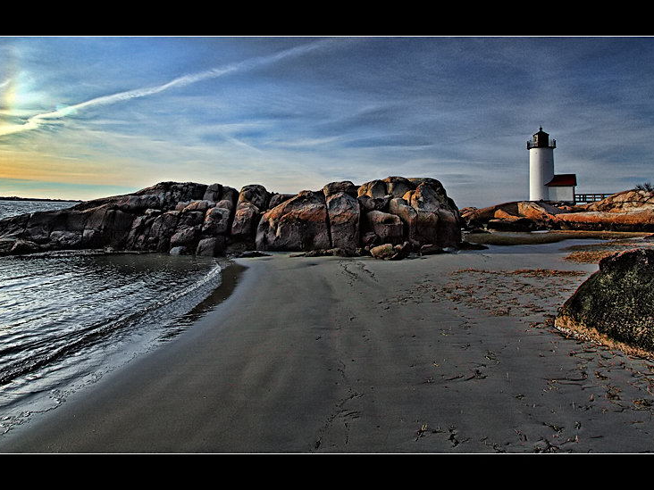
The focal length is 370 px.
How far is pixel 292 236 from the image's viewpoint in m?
20.8

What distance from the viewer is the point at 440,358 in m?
4.51

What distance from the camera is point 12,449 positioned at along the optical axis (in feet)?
10.7

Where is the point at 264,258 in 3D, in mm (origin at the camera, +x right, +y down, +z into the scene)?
(-3006, 640, 17820)

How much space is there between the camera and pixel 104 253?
21.4m

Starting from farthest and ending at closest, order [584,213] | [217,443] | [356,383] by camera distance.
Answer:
1. [584,213]
2. [356,383]
3. [217,443]

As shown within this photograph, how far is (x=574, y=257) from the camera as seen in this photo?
13.4 m

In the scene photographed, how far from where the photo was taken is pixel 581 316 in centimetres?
504

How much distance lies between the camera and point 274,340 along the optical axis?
567cm

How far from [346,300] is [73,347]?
16.4 ft

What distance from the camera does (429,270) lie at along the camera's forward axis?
37.6 feet

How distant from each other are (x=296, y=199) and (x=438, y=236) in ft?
27.1

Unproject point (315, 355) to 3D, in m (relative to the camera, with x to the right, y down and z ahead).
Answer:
(-0.15, 1.46, 4.89)

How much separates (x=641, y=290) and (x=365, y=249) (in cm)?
1323

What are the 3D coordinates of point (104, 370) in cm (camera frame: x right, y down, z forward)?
(-302, 171, 506)

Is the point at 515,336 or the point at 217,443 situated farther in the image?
the point at 515,336

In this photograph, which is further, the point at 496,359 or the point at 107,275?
the point at 107,275

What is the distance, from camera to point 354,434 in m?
2.98

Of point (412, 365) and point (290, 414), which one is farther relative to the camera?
point (412, 365)

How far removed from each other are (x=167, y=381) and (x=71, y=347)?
9.23 feet

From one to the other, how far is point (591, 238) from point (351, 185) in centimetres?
1595

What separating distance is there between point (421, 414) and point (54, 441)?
3234 mm

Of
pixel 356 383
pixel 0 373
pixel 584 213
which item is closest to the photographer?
pixel 356 383
